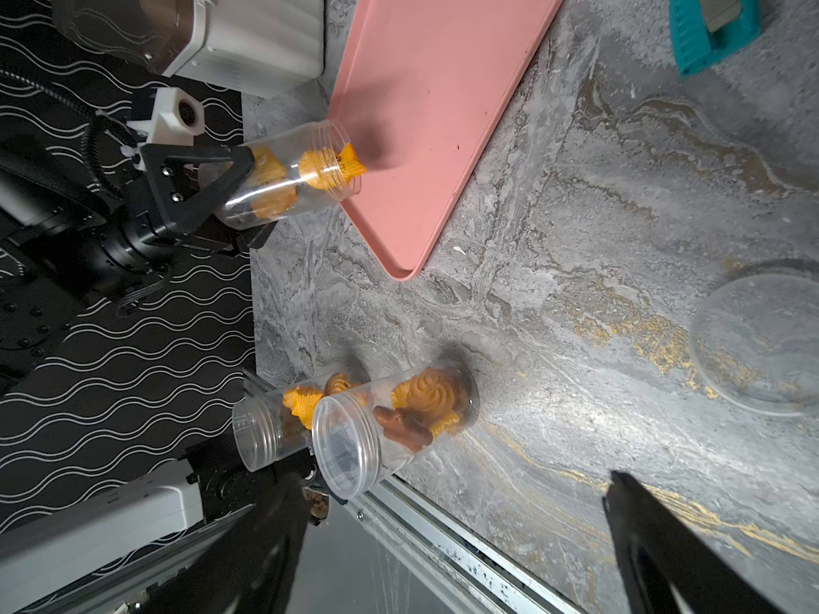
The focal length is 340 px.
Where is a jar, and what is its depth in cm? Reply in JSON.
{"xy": [387, 420], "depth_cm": 24.1}
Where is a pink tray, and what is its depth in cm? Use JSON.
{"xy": [435, 62], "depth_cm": 29.5}
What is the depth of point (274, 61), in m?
0.38
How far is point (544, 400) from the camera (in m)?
0.26
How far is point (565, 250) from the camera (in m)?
0.24
